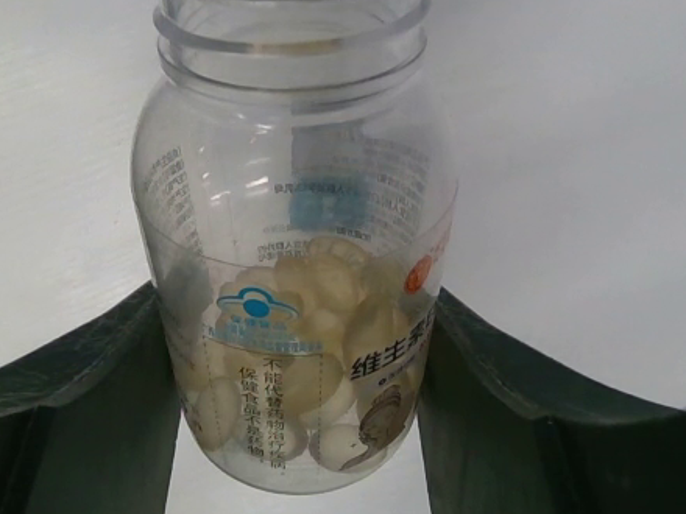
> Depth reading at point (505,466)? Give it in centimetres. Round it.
7 centimeters.
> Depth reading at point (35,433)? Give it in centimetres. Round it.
7 centimeters.
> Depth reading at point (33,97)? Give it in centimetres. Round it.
30 centimeters.
